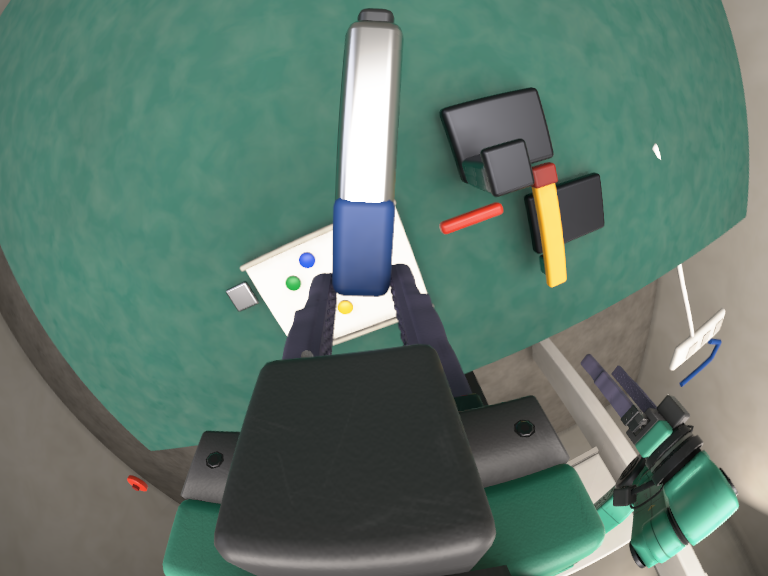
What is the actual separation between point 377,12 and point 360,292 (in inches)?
5.53

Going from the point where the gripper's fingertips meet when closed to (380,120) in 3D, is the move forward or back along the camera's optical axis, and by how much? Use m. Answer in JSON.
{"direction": "back", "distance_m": 0.049}

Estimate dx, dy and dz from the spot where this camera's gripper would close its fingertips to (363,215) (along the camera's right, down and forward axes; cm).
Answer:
(0.3, -2.9, -3.5)

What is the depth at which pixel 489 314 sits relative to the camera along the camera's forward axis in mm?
466

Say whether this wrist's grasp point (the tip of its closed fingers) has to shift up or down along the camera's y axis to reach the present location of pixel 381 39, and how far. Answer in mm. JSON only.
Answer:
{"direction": "up", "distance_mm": 109}

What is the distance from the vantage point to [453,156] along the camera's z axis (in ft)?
1.127

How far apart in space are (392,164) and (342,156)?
0.023m

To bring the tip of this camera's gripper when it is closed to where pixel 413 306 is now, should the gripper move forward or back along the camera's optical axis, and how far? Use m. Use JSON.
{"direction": "back", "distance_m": 0.046}

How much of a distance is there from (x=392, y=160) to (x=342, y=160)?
2.2 centimetres

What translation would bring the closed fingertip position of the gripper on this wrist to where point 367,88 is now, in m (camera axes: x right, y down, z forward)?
(0.005, -0.085, -0.054)

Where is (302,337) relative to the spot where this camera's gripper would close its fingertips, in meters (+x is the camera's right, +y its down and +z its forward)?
(-0.018, 0.022, -0.059)

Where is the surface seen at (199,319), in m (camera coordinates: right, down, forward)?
(-0.297, 0.051, 0.425)

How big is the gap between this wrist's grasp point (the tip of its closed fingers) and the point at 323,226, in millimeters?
235

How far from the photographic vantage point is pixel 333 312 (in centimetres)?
14.5

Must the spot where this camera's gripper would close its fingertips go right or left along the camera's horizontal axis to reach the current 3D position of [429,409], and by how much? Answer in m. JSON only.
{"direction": "right", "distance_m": 0.018}

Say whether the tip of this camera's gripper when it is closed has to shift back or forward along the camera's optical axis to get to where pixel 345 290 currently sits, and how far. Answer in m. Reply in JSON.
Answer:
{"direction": "back", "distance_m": 0.023}

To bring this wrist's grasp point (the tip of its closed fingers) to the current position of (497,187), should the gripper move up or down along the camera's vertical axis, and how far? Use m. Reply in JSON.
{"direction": "up", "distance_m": 0.093}

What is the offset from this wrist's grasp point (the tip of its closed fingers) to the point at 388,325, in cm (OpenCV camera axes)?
(1.9, 5.8, 27.0)

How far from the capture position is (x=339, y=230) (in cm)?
13.5

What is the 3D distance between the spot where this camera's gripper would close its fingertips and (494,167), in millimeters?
183
